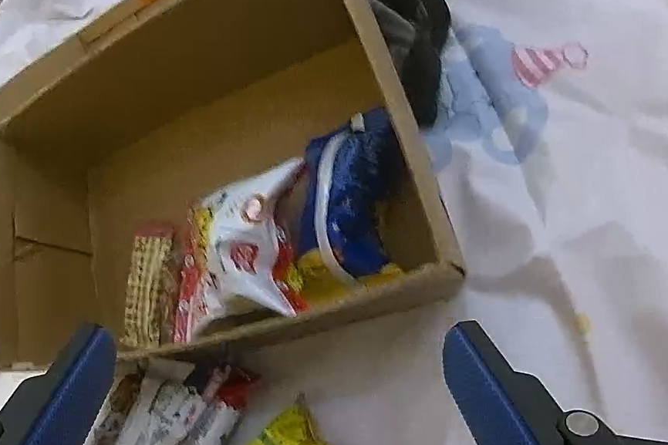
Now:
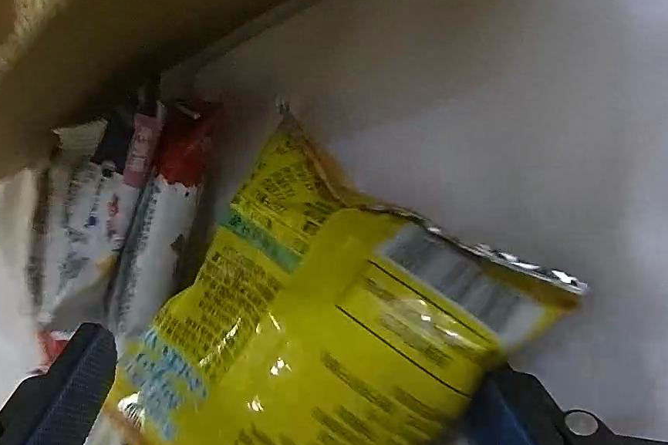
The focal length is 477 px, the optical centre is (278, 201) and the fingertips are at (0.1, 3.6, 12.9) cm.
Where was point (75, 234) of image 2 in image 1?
[165, 419]
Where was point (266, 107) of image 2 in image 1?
[280, 381]
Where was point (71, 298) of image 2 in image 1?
out of view
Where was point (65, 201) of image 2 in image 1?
[153, 399]
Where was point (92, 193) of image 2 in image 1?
[180, 400]
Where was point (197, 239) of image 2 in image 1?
[233, 437]
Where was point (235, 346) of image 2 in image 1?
out of view
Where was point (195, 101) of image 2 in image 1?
[244, 367]
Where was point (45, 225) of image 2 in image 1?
[134, 407]
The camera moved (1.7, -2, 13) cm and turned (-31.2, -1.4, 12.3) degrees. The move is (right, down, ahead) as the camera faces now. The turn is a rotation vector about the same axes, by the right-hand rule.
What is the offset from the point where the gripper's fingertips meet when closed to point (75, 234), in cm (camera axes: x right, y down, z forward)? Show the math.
Same point in image 1: (165, 419)
Lens distortion: noticeable, but triangulation still works here
Corrected for the turn = (165, 419) rotated by (31.2, 1.4, -12.3) degrees = (205, 163)
Parallax in x = 205 - 75 = 130 px
Pixels from centre = 205 - 278 = -73 px
Depth = (focal length * move right - pixels from centre * move ahead) / parallax = (477 * 1.7 - (-73) * 13) / 130 = (810.9 - (-949)) / 130 = 1759.9 / 130 = 13.5 cm
Right of the camera: about -6.1 cm
Down from the camera: about 1.0 cm
Offset = (right, down, depth) - fingertips = (-6.1, 1.0, 13.5) - (0.1, 3.6, 12.9) = (-6.2, -2.6, 0.6) cm
Is that point where the fingertips would close? no
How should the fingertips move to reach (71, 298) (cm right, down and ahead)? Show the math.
Same point in image 1: out of view, so can't triangulate
Estimated depth: about 14.0 cm
Right of the camera: about -6.6 cm
Down from the camera: about 3.1 cm
Offset = (right, down, depth) - fingertips = (-6.6, 3.1, 14.0) - (0.1, 3.6, 12.9) = (-6.7, -0.5, 1.1) cm
Is that point where the fingertips would close? no
